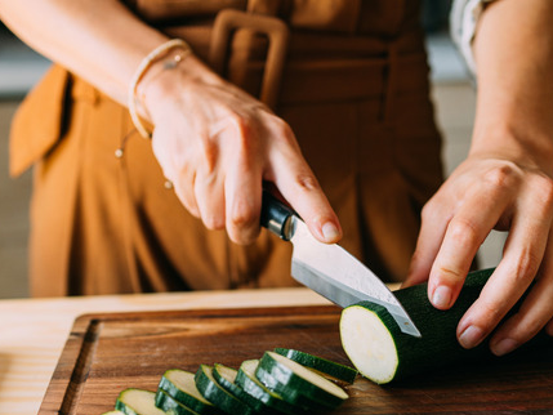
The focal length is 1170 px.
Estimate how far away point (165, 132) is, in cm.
79.6
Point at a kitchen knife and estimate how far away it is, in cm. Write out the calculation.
Pixel: (329, 266)
Endpoints: (261, 210), (418, 337)
Span in the image = √((418 - 261)² + (337 - 210)²) = 202 px
Physical span ≈ 13.4 cm
Distance from the camera = focal length · physical span / span in the image = 1170 · 13.4 / 202 = 77.6 cm
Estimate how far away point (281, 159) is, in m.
0.767
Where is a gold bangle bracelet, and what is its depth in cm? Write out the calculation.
Pixel: (142, 71)
Endpoints: (132, 121), (173, 39)
Span in the image = √((173 - 132)² + (121 - 39)²) = 92 px
Physical span ≈ 6.5 cm
Distance from the camera = focal length · physical span / span in the image = 1170 · 6.5 / 92 = 82.7 cm
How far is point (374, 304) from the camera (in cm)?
75.5
